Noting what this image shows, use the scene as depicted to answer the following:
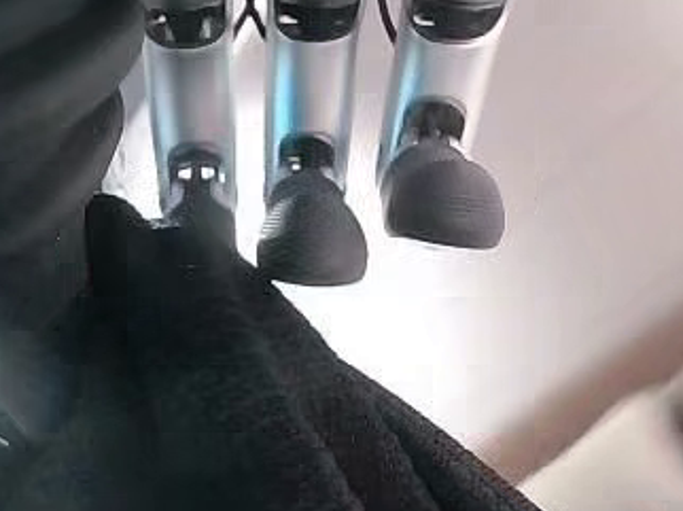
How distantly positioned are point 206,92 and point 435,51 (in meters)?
0.05

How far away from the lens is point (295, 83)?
14.9 cm

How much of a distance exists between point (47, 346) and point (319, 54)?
0.09 meters

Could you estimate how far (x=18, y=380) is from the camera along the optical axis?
0.08 m

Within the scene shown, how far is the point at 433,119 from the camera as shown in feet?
0.50

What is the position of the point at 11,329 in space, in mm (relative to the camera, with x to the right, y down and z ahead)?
(-41, 9, 77)

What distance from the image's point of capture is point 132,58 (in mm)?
72

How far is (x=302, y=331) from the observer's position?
0.308ft

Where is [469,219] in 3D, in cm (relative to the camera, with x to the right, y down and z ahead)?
(2.8, -0.8, 16.0)

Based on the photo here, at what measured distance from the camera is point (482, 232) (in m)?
0.16

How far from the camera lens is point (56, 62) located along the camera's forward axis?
61 millimetres

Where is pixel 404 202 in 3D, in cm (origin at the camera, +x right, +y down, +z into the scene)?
(1.4, -1.2, 15.8)

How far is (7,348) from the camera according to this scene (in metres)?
0.08

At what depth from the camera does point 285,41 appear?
0.14 m
